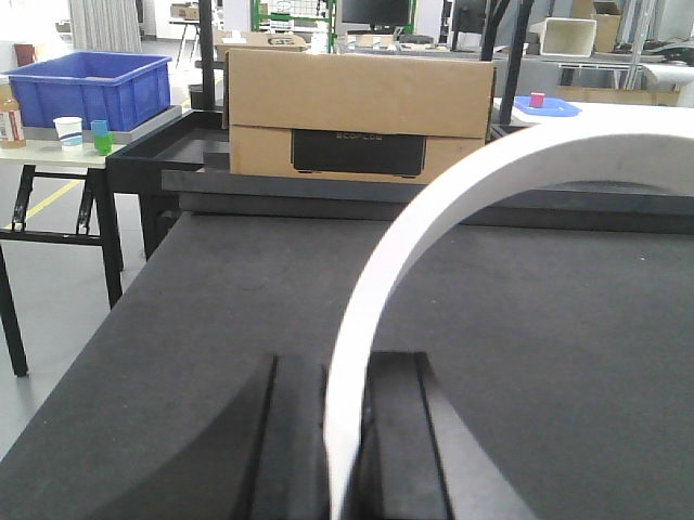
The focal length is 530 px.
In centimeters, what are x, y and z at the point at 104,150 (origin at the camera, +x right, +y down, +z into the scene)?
(-57.8, -21.9, 137.5)

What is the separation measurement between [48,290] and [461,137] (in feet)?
5.82

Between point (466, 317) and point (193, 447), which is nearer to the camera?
point (193, 447)

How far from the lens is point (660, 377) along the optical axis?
598mm

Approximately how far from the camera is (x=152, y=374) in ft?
1.91

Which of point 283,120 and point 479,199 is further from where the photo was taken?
point 283,120

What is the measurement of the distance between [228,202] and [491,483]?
928 millimetres

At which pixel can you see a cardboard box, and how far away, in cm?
[358,114], 93.4 cm

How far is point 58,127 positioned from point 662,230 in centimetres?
139.5

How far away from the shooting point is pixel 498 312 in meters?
0.72

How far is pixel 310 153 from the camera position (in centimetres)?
96.1

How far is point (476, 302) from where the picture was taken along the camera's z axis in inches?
29.18

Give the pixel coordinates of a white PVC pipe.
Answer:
(511, 163)

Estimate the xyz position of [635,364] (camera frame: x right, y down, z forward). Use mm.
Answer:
(354, 150, 628)

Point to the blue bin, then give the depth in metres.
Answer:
[92, 86], 1.444 metres

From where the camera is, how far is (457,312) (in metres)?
0.71

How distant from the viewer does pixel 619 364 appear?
62.8 centimetres

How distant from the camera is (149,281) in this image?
2.526 ft

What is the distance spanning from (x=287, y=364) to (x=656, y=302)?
802 millimetres

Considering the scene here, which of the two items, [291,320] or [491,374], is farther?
[291,320]
